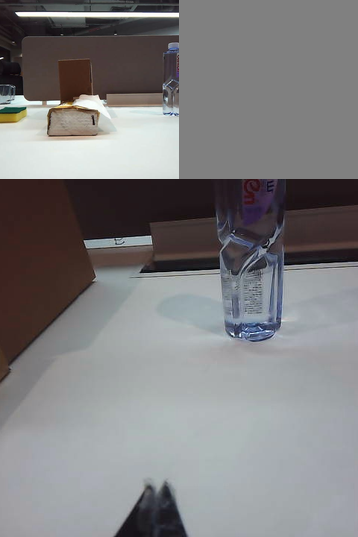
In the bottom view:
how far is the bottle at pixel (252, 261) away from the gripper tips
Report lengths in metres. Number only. 0.264
